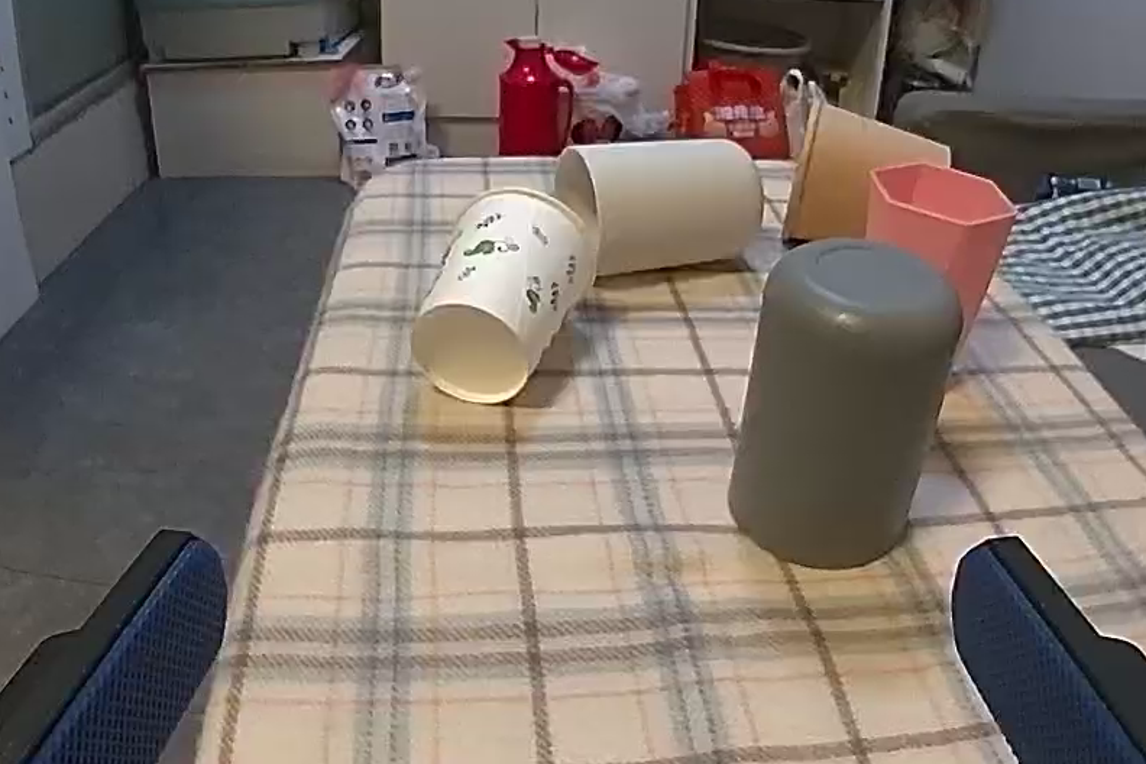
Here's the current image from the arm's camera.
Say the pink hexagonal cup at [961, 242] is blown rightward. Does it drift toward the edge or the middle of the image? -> the edge
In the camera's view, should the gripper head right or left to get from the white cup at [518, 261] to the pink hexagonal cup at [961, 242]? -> right
